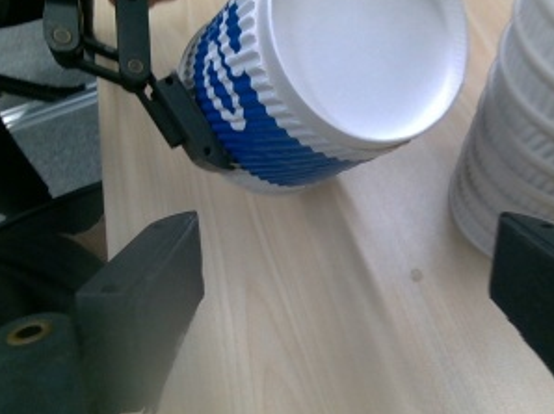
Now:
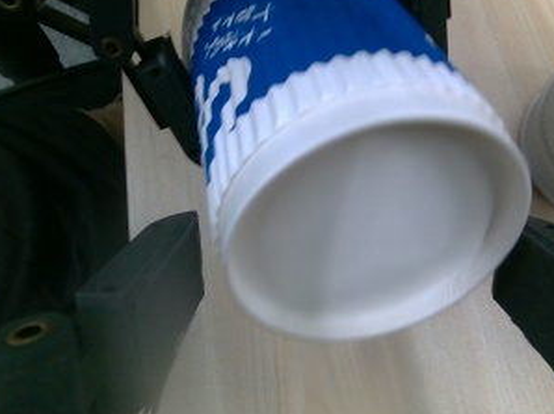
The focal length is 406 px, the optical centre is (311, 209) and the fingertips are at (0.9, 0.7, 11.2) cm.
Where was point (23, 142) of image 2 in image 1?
[13, 269]
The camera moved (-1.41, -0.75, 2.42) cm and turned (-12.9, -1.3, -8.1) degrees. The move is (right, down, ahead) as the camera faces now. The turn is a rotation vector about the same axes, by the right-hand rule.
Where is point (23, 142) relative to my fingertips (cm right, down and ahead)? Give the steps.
In image 1: (13, 269)
Lens distortion: small
Corrected for the turn = (13, 269) rotated by (12.9, 1.3, 8.1) degrees = (27, 136)
Disparity in y = 136 - 142 = -6 px, too small to triangulate
Depth ~ 26.6 cm
Right of the camera ~ -19.1 cm
Down from the camera ~ -4.5 cm
From the fingertips = (right, down, depth) - fingertips = (-19.1, -4.5, 26.6) - (0.9, 0.7, 11.2) = (-20.0, -5.2, 15.4) cm
If I closed now, would that point be between the fingertips? no
